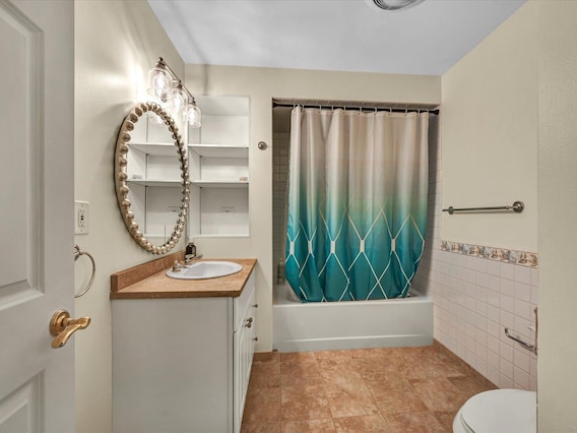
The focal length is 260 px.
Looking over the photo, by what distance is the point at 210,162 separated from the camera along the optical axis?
237 cm

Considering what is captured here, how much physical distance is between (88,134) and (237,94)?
4.32ft

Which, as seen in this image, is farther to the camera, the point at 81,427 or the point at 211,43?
the point at 211,43

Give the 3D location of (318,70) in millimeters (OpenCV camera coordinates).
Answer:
(253, -1213, 2176)

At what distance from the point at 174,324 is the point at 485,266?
1.92 meters

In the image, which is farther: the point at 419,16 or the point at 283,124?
the point at 283,124

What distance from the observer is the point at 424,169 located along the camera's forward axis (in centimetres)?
225

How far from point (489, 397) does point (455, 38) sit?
2113 mm

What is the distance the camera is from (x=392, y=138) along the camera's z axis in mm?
2288

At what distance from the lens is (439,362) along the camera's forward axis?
1.99 metres

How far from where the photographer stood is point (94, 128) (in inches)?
43.6

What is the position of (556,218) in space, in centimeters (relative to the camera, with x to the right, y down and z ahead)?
(52, 0, 49)

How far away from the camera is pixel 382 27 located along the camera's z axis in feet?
5.50

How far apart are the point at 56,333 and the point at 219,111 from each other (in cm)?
212

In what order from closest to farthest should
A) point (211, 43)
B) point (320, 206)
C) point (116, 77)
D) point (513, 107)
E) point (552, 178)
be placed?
1. point (552, 178)
2. point (116, 77)
3. point (513, 107)
4. point (211, 43)
5. point (320, 206)

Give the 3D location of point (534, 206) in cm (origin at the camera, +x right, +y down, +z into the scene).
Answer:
(135, -5, 139)

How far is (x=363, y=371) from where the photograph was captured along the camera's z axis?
1.88 m

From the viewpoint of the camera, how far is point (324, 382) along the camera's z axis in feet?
5.82

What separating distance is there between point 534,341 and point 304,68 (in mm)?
2382

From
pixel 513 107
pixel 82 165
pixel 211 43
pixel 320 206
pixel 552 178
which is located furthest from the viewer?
pixel 320 206

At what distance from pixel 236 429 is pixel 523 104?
2.31 m

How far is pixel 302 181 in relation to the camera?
2264 mm

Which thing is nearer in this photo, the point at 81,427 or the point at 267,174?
the point at 81,427
